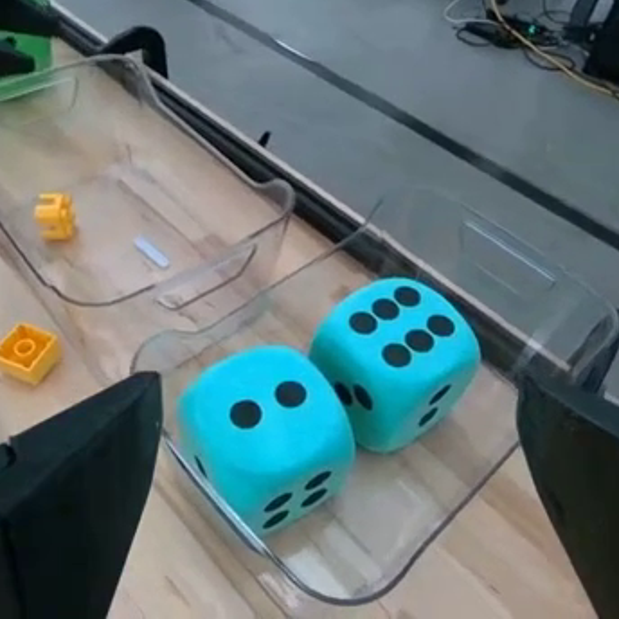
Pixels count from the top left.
Does a 0.2 meters forward stroke of the gripper leave the fingertips short of the yellow block @ (26, 355)? Answer: yep
hey, quick one: which side does the yellow block @ (26, 355) need to scoot toward to be centred horizontally in the picture? Answer: right
